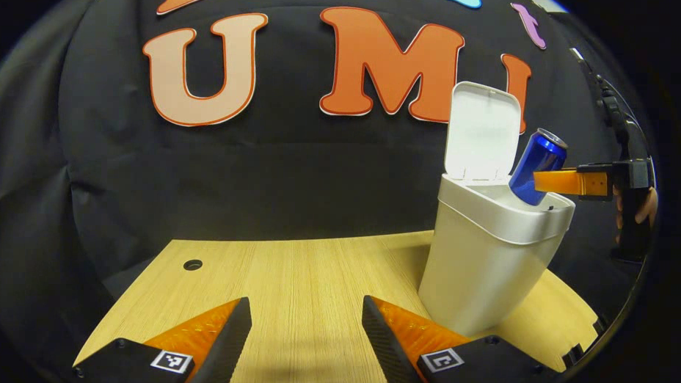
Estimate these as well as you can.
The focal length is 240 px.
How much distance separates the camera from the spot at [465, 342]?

0.078 metres.

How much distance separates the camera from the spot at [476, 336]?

0.303 metres.

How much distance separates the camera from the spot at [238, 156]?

0.495 metres.

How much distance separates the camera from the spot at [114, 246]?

0.402 metres.

